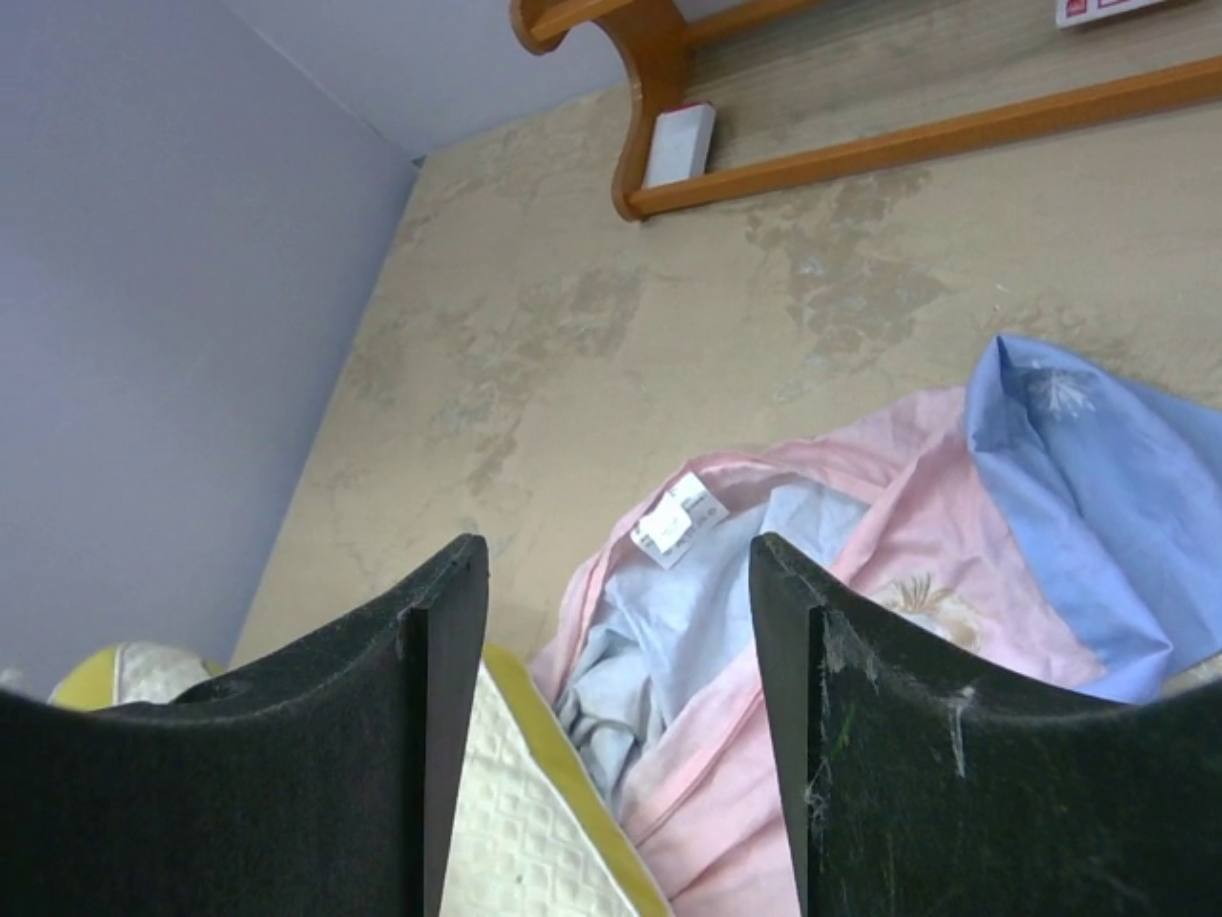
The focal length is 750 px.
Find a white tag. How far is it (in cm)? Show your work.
Position in the image: (673, 518)
Edges: (643, 550), (709, 493)
Apparent size = sqrt((709 - 643)^2 + (550 - 493)^2) = 87 px
Actual size ≈ 5.0 cm
Distance from the camera = focal length * actual size / apparent size = 750 * 5.0 / 87 = 43.1 cm
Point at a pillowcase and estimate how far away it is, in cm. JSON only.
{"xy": [940, 551], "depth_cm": 37.1}
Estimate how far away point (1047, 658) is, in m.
0.33
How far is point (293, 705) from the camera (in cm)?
6.6
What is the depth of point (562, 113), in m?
0.74
